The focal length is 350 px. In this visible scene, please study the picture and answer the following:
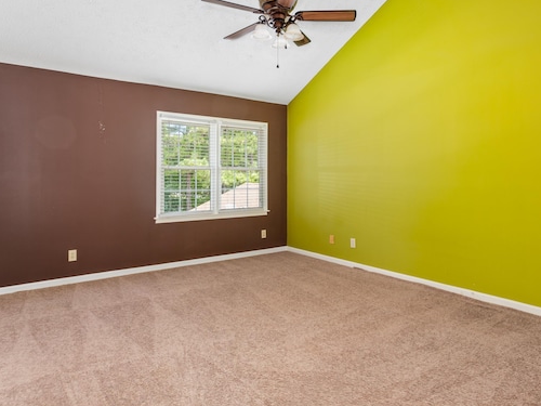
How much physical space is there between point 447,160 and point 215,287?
2.77 m

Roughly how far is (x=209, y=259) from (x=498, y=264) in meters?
3.53

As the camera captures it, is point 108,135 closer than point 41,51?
No

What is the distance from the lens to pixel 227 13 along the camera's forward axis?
356cm

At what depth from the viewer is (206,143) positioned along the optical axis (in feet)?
16.6

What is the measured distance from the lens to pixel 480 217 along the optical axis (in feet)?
10.7

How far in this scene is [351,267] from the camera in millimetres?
4593

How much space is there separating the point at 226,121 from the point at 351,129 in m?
1.81

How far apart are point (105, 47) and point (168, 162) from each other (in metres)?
1.53

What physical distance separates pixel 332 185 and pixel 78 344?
345 centimetres

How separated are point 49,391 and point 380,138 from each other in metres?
3.80

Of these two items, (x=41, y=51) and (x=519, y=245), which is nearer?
(x=519, y=245)

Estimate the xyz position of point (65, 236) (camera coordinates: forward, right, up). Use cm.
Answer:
(409, -229, -37)

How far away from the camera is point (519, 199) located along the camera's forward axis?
2984 millimetres

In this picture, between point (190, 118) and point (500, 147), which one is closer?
point (500, 147)

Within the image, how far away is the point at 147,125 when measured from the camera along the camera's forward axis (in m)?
4.55

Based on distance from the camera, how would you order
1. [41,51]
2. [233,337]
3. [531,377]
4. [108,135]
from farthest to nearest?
1. [108,135]
2. [41,51]
3. [233,337]
4. [531,377]

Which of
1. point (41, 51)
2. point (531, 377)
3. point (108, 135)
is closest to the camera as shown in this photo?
point (531, 377)

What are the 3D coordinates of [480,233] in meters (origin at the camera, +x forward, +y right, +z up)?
(3.29, 2.01, -0.29)

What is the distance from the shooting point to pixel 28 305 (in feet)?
11.2

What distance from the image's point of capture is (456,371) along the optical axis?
81.4 inches

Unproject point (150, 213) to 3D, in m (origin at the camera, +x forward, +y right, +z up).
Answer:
(4.63, -1.53, -0.14)

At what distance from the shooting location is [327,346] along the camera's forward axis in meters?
2.44
